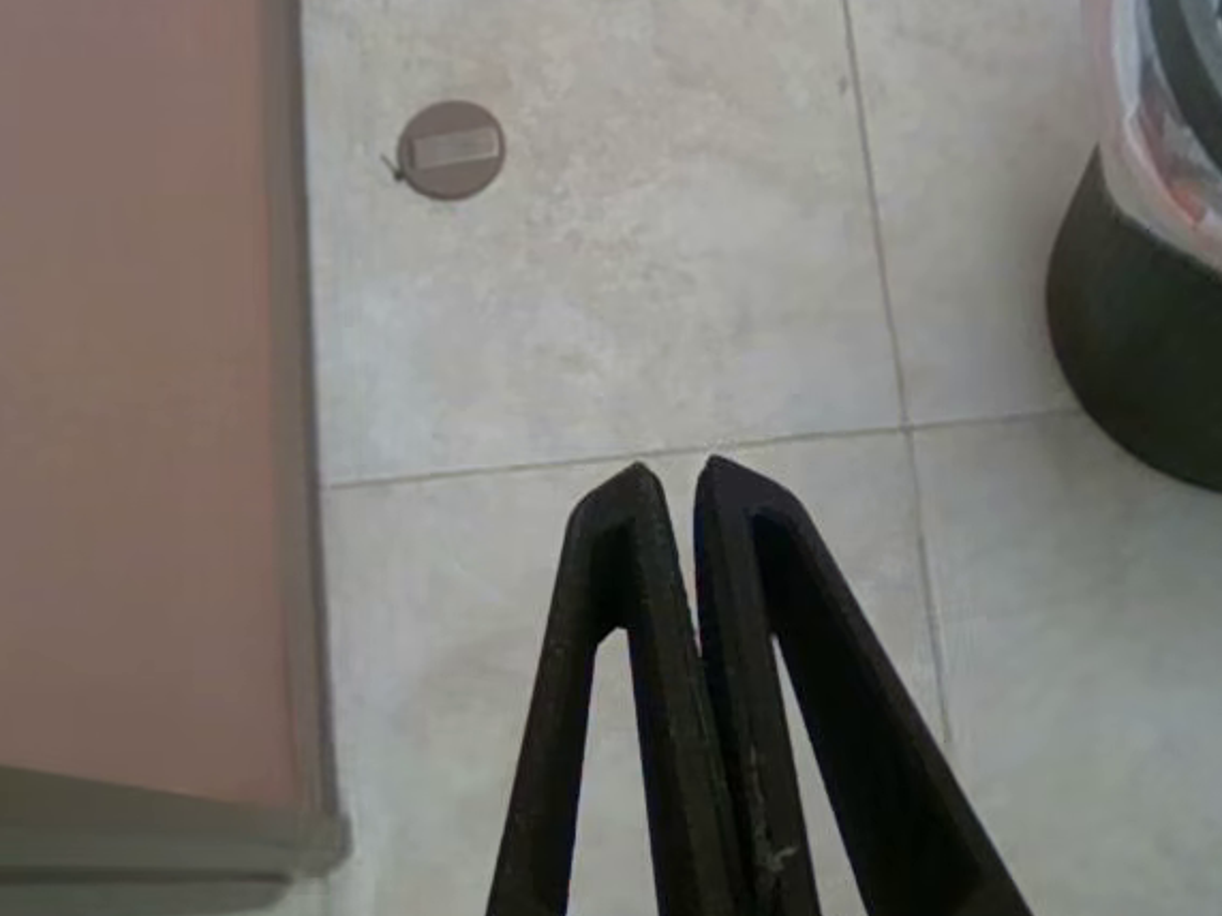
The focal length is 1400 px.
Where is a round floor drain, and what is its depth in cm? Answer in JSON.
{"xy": [448, 150], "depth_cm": 76.6}
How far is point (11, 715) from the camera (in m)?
0.374
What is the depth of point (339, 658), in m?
0.715
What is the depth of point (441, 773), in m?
0.697
